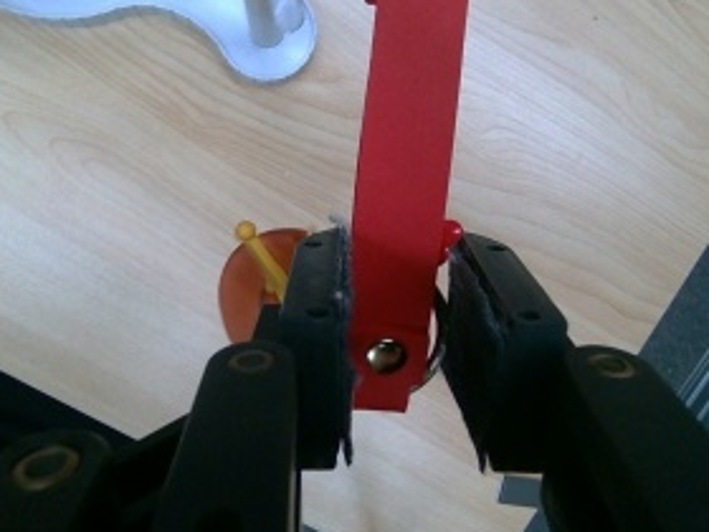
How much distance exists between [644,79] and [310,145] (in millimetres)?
226

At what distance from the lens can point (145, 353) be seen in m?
0.35

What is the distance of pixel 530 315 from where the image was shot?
0.248 ft

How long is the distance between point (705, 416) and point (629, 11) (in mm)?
1061

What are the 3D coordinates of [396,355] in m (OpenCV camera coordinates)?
(0.007, 0.016, 0.098)

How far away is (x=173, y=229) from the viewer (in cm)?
33.8

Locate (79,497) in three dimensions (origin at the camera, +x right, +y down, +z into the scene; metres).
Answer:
(-0.027, 0.023, 0.053)

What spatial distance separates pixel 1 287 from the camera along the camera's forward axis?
0.33 metres

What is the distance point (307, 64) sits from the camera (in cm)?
33.3

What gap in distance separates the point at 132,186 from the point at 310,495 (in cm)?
23.3

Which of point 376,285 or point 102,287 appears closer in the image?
point 376,285

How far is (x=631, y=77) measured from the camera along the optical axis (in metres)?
0.36

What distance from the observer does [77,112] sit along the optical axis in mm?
322

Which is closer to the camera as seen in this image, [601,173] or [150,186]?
[150,186]

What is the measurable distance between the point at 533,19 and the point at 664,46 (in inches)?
3.66

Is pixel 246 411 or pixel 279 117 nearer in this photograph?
pixel 246 411

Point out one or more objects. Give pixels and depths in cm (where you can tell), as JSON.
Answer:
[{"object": "charm", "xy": [241, 287]}, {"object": "red strap", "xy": [411, 120], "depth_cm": 8.8}]

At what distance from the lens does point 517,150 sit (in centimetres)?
35.7
